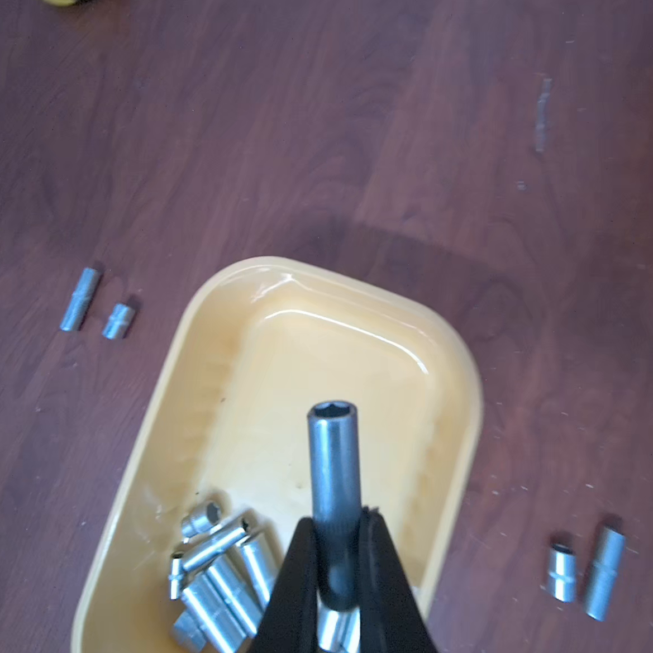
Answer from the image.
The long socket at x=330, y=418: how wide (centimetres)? about 1.1 cm
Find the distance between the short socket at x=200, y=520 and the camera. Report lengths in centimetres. about 24.2 cm
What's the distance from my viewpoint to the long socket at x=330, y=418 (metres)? about 0.082 m
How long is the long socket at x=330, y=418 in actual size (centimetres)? about 4.6 cm
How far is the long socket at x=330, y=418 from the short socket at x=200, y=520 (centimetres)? about 20.9 cm
